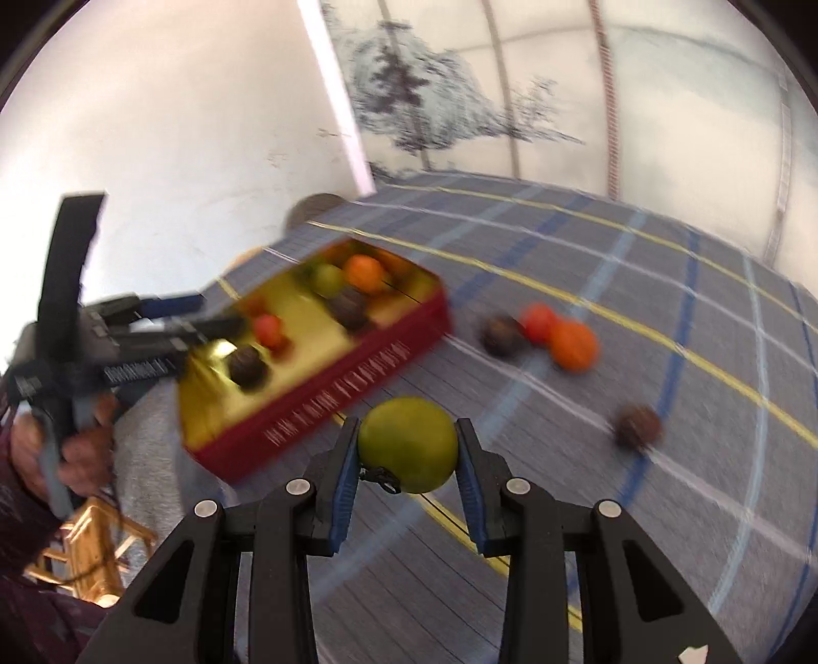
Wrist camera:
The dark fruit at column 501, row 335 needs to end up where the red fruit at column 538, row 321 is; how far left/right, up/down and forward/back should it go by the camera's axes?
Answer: right 2.9 cm, up 1.1 cm, back 0.4 cm
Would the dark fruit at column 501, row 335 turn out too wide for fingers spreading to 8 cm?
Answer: no
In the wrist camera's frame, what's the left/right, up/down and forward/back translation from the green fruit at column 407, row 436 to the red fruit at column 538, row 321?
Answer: right 9.8 cm, up 4.8 cm, forward 12.4 cm
